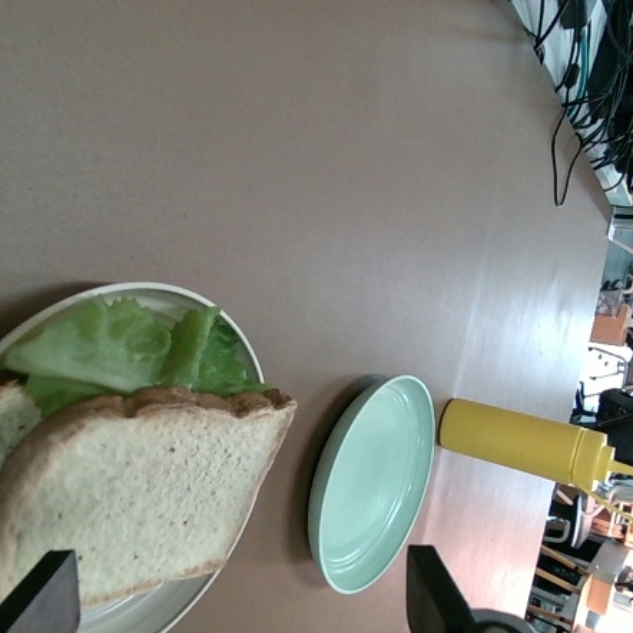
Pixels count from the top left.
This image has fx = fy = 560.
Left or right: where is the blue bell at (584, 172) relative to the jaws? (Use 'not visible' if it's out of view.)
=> not visible
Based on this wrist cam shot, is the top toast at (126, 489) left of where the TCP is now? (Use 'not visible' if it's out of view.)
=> yes
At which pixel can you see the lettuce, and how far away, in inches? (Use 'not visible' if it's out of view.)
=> (126, 345), 9.5 inches
